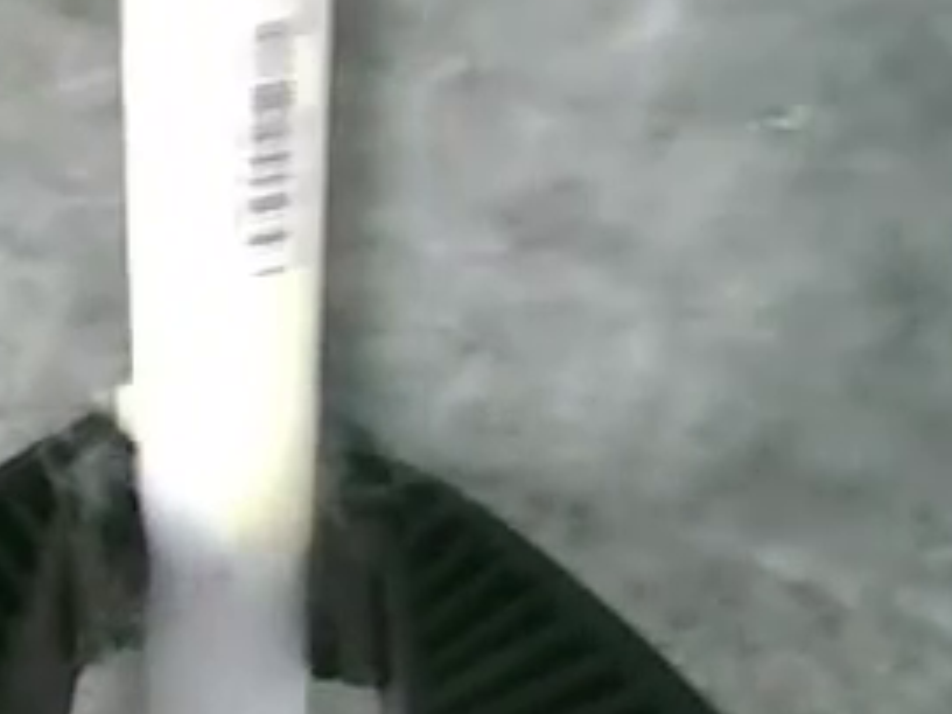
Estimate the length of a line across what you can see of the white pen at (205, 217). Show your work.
True size ≈ 1.2 cm
Endpoints: (127, 217), (323, 217)
Apparent size = 323 - 127 = 196 px
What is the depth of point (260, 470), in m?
0.10
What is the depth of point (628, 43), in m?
0.10
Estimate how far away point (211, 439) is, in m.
0.10
